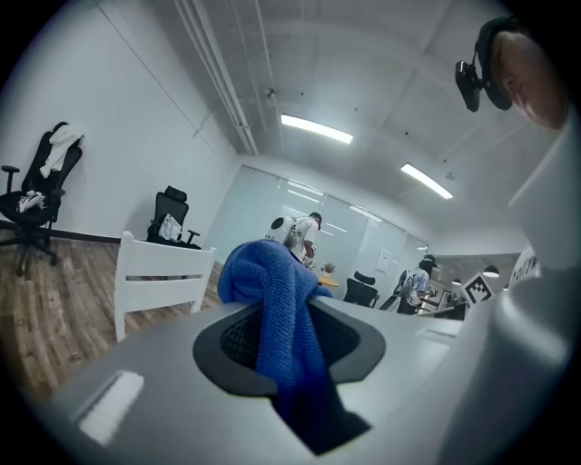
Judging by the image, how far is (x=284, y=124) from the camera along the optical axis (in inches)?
103.62

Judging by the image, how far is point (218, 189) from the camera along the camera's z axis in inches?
116.31

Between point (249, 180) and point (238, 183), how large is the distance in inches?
10.99

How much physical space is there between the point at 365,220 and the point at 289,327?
325.1 centimetres

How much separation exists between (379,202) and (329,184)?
4.102ft

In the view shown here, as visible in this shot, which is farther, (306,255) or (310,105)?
(310,105)

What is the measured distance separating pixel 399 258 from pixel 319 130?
3.205 metres

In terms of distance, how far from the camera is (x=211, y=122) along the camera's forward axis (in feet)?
6.509

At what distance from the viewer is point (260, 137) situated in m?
3.092

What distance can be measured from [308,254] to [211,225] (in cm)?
248.7

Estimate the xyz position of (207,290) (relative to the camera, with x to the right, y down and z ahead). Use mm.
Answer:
(-1052, 824, 1585)

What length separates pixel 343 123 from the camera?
227.7 cm

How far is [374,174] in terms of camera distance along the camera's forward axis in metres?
2.898

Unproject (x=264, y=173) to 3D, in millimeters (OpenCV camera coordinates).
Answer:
(-516, -1318, 3083)

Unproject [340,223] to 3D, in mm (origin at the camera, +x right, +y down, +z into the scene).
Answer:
(1172, -101, 2822)

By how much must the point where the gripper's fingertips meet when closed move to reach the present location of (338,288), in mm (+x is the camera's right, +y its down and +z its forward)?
(1077, 1205, 2523)

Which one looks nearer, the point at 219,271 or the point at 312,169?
the point at 219,271

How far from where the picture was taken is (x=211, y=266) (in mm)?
530

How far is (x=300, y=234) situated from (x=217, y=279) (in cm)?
162.8

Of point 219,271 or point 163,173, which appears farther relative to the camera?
point 219,271

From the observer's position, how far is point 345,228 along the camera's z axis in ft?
9.195

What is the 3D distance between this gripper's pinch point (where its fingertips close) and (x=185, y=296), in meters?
0.557

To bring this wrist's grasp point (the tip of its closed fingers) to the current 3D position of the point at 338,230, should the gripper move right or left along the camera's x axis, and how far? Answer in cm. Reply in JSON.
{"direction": "right", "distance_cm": 109.5}

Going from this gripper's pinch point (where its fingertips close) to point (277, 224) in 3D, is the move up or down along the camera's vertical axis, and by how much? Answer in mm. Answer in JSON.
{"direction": "up", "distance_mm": 94}

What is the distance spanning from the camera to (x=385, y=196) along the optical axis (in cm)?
282.3

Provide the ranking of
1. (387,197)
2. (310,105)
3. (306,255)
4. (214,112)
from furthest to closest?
(387,197) → (310,105) → (214,112) → (306,255)

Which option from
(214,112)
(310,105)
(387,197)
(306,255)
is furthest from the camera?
(387,197)
